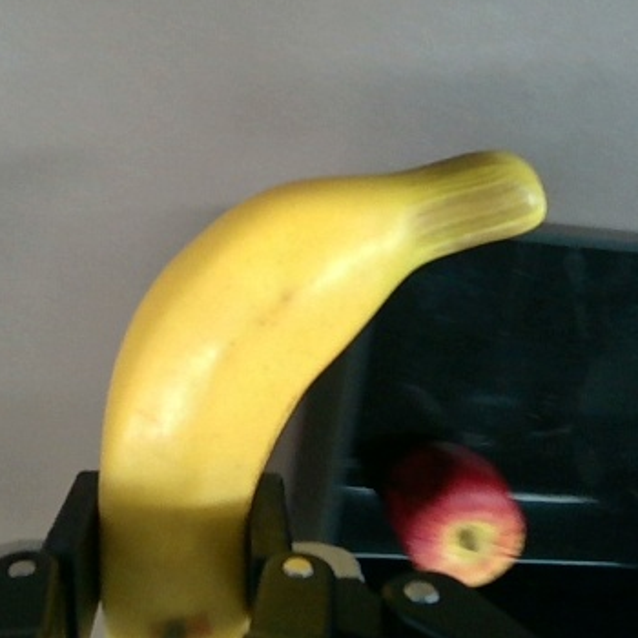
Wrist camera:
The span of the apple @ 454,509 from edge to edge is 6.5 centimetres.
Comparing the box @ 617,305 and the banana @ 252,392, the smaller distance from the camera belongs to the banana.
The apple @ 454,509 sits 36.3 centimetres from the camera.
